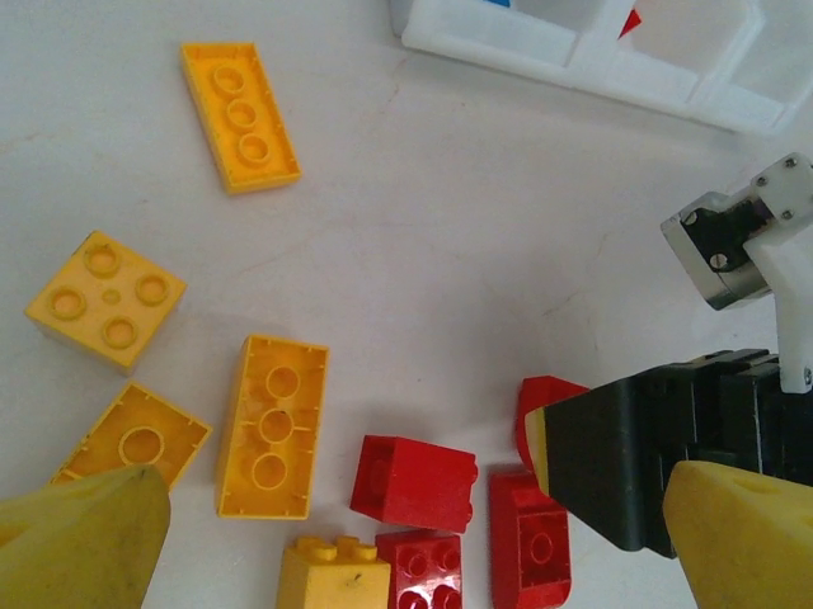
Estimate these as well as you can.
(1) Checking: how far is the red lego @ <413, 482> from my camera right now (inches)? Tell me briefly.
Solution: 7.6 inches or so.
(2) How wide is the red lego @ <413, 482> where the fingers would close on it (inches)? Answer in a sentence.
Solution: I'd estimate 1.2 inches.
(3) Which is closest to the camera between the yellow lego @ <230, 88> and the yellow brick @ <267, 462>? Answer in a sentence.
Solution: The yellow brick is closer to the camera.
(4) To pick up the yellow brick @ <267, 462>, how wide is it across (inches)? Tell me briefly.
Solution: Something like 1.3 inches.
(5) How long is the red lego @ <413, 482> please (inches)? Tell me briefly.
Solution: Approximately 1.9 inches.
